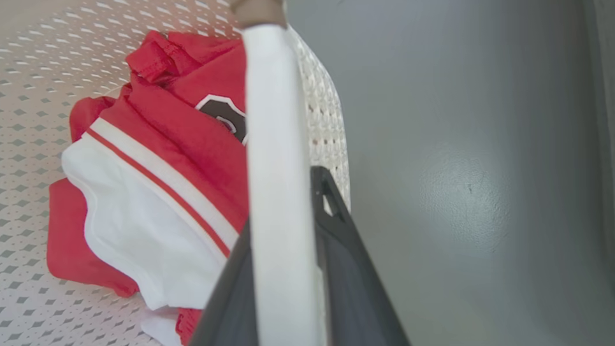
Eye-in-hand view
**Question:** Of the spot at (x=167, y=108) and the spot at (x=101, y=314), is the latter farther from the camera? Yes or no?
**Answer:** Yes

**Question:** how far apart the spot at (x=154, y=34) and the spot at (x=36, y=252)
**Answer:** About 18.8 cm, straight-line.

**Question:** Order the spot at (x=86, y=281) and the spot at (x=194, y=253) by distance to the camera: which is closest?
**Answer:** The spot at (x=194, y=253) is the nearer one.

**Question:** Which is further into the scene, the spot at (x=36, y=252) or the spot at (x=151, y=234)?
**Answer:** It's the spot at (x=36, y=252).

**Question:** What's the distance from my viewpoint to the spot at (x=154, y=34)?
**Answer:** 16.7 cm.

